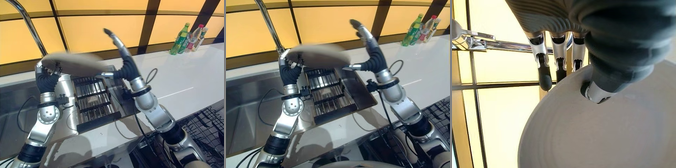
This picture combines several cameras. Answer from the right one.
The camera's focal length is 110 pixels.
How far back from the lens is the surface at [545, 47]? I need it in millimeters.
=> 130
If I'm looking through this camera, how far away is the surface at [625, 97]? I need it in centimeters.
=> 13
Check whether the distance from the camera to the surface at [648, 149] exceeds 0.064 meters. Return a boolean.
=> True
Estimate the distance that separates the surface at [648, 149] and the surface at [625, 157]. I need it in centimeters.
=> 3
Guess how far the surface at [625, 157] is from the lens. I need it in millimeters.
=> 141
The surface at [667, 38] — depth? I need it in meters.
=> 0.04
